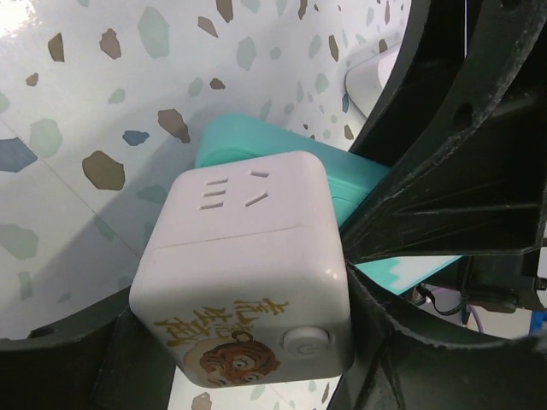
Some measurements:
[request] 0.03m wide hole, the white cube-shaped plug adapter pass or not
[reply] nope
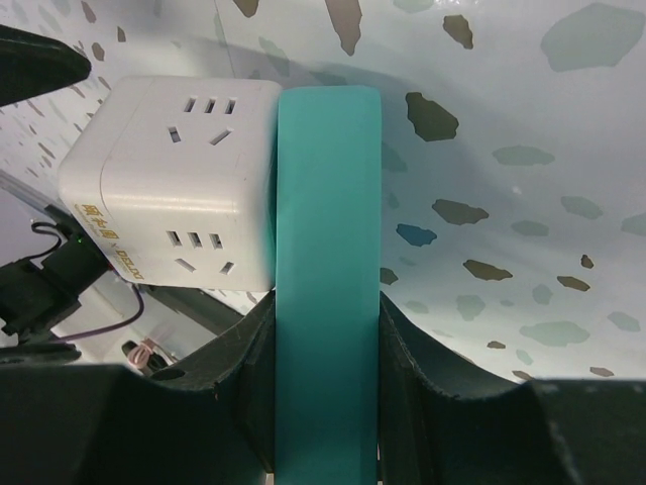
[request] 0.03m wide hole, the cube pass or not
[reply] nope
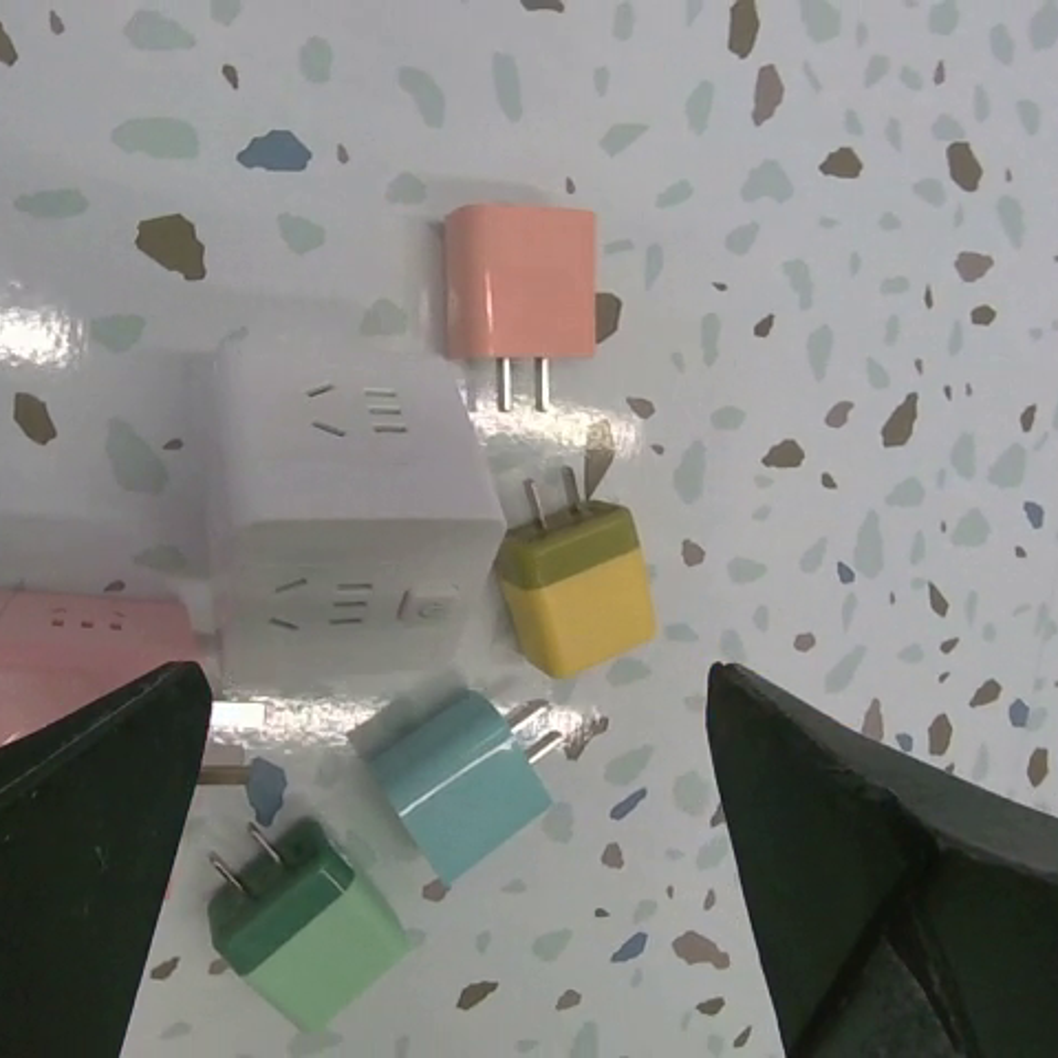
[request] 0.053m wide hole, the green plug located at x=307, y=929 pass or not
[reply] yep
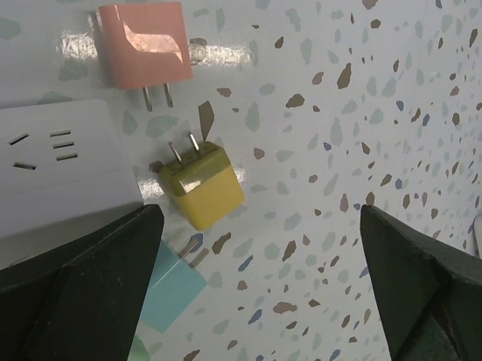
[request] 0.02m wide hole, the yellow plug located at x=203, y=186 pass or not
[reply] nope
